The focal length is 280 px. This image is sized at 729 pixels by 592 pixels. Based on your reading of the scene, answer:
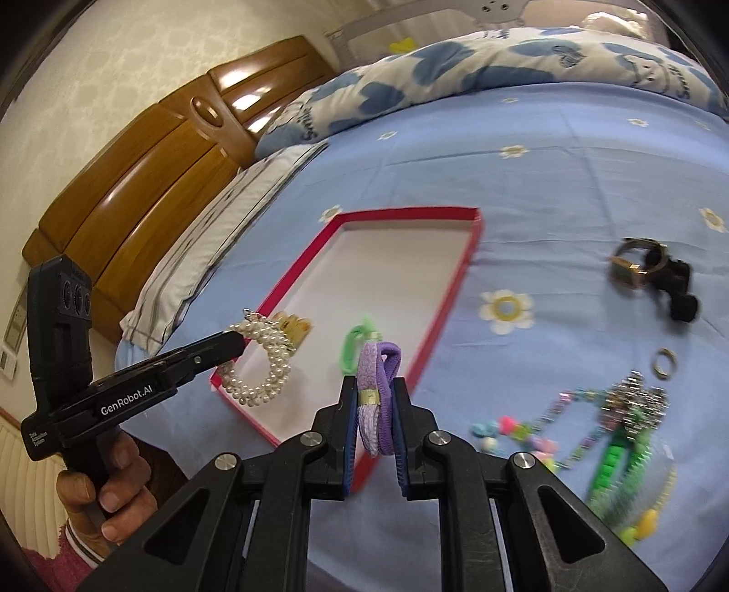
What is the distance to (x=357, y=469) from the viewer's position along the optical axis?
16.1cm

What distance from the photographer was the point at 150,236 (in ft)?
2.352

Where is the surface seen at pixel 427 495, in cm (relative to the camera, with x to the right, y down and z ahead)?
(1.5, 4.8, 6.2)

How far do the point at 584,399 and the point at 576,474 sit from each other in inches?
2.05

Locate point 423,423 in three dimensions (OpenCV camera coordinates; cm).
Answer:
(1.7, 3.5, 8.3)

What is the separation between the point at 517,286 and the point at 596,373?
0.103m

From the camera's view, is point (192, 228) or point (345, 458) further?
point (192, 228)

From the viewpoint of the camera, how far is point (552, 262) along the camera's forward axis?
21.7 cm

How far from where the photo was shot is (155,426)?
1.067ft

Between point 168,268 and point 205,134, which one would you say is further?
point 205,134

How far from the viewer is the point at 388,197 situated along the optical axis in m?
0.402

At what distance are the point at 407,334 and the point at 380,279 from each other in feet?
0.273

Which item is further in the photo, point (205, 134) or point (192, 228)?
point (205, 134)

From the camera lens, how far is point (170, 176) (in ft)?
2.405

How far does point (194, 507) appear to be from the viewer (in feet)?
0.150

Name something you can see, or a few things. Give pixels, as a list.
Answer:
- small ring (663, 362)
- purple hair tie (378, 401)
- bracelet (262, 360)
- black scrunchie (681, 287)
- watch (631, 269)

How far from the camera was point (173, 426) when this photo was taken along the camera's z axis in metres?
0.303

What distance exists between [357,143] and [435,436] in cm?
75.0
